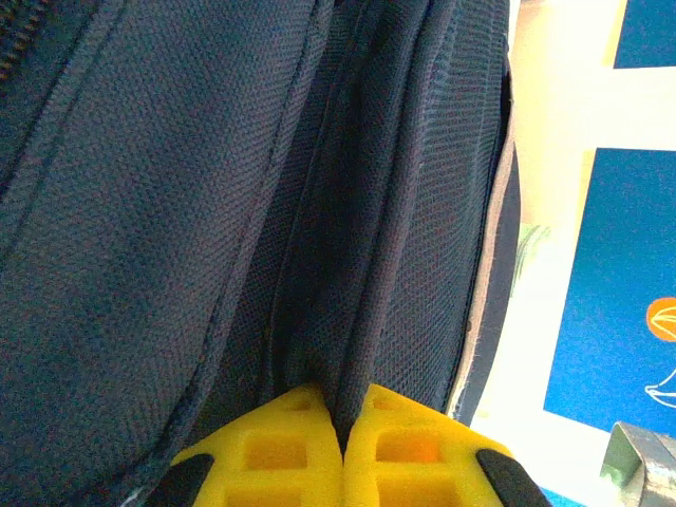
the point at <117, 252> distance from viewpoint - 0.064 m
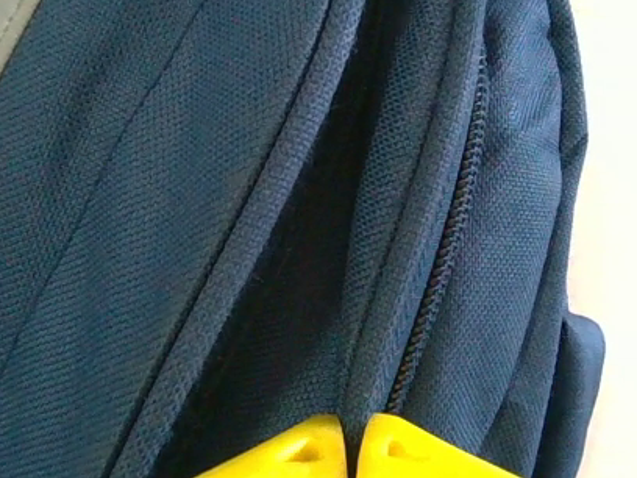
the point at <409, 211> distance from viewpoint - 0.093 m
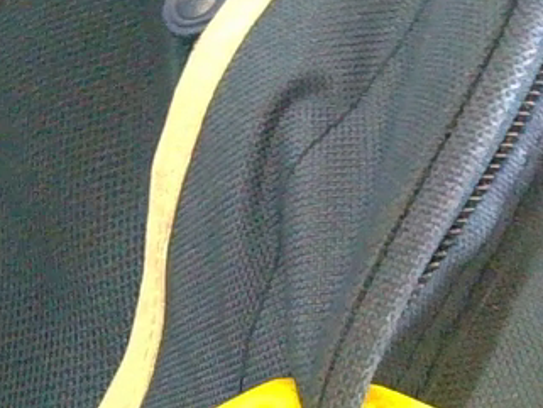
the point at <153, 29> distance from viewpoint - 0.150 m
